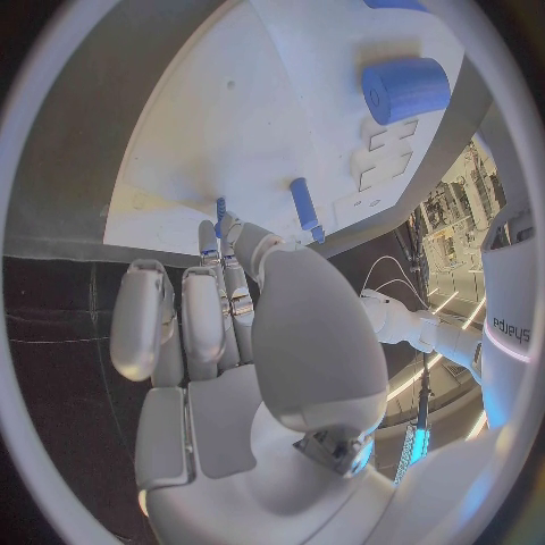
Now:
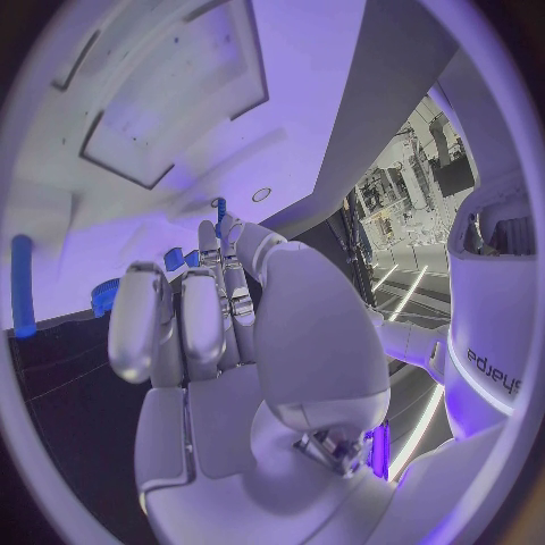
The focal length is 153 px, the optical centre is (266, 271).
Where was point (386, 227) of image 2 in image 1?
[449, 247]
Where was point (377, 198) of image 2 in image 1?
[441, 214]
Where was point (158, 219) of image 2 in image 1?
[331, 204]
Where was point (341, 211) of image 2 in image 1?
[407, 224]
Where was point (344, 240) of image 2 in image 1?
[409, 250]
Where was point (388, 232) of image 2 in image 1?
[451, 253]
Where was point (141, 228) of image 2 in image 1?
[321, 206]
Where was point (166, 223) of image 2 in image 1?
[331, 207]
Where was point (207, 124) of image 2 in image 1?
[385, 177]
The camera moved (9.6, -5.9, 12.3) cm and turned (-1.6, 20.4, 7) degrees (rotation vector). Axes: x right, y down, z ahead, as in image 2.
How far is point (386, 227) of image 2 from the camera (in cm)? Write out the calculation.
Same point in image 1: (449, 247)
Lens distortion: too large to triangulate
Depth by eye ≈ 281.6 cm
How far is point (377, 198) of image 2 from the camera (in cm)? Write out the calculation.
Same point in image 1: (441, 214)
Lens distortion: too large to triangulate
Depth by eye ≈ 260.3 cm
